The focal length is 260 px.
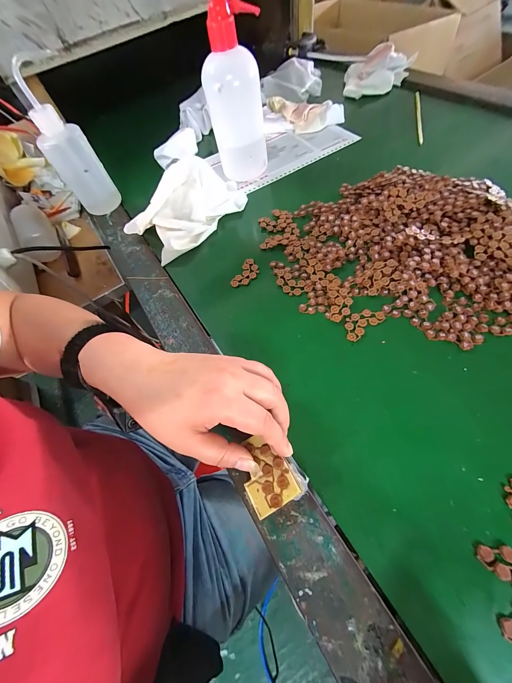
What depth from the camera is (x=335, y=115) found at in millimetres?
474

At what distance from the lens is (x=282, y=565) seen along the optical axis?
0.184 m

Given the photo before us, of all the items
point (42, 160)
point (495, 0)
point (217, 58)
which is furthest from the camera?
point (495, 0)

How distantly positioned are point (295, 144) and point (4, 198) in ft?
2.211

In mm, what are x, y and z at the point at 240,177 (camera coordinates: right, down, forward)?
(-27, -284, 443)

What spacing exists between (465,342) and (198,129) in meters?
0.640

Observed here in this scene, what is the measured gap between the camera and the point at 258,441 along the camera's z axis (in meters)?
0.212

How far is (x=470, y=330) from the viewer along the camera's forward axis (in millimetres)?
250

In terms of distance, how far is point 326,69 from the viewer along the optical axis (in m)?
0.615

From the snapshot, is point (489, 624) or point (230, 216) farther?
point (230, 216)

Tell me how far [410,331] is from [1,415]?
1.147ft

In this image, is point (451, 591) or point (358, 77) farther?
point (358, 77)

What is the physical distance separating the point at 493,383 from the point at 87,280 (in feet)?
2.031

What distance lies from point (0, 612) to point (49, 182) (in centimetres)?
86.4

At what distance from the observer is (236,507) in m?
0.376

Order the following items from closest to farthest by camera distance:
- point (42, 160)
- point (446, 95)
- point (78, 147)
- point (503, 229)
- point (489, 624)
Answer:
point (489, 624)
point (503, 229)
point (78, 147)
point (446, 95)
point (42, 160)

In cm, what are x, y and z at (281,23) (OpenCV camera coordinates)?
(6.7, -82.4, 66.3)

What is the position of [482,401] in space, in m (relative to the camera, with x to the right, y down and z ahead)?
(0.197, 0.052, 0.222)

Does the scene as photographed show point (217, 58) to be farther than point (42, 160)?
No

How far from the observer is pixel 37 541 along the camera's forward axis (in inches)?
6.07

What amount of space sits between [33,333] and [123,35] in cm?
67.3

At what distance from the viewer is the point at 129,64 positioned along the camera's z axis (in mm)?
541

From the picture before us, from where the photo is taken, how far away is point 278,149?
473mm
